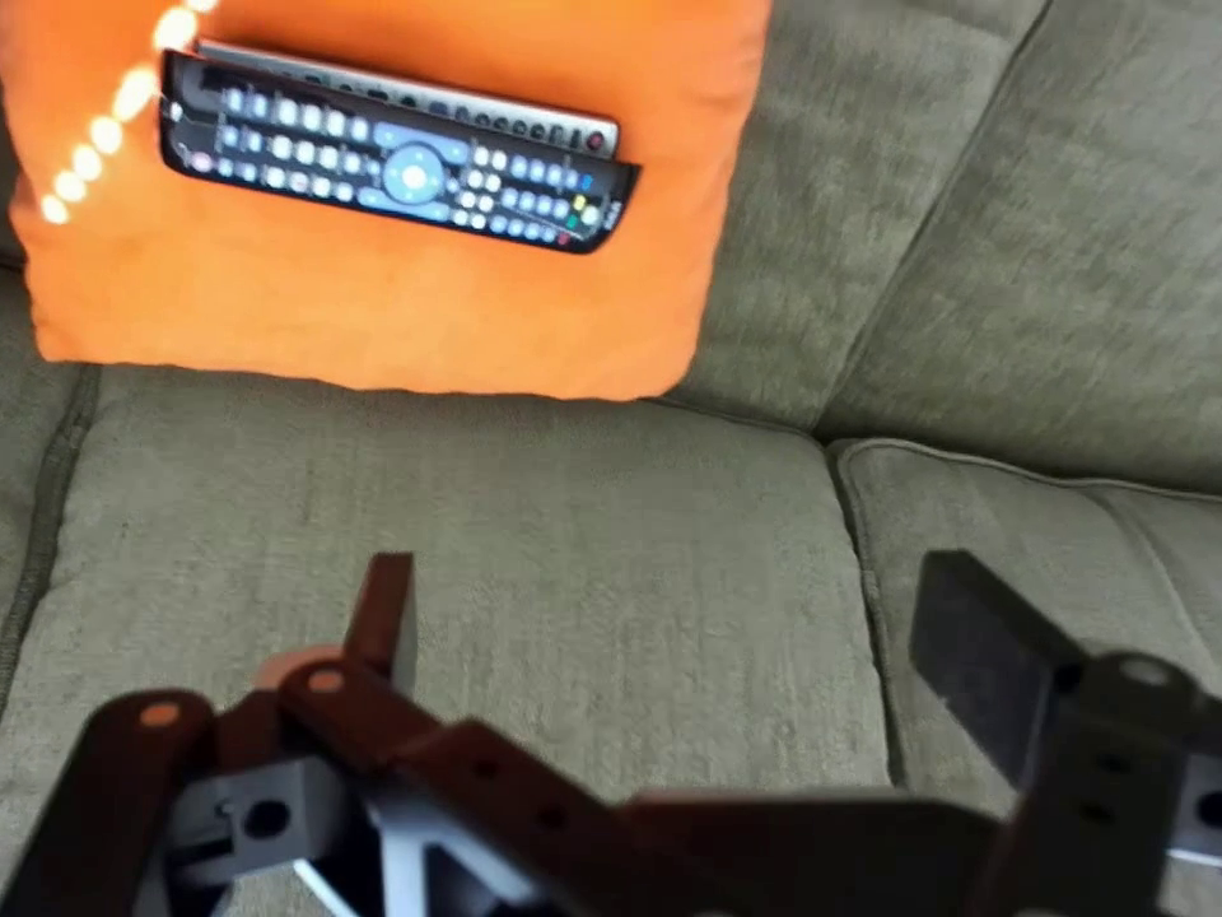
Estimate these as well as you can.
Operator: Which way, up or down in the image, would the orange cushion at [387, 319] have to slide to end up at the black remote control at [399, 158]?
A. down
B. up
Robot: B.
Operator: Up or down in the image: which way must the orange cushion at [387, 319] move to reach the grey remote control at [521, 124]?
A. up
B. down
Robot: A.
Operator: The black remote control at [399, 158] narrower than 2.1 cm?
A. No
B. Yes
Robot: A.
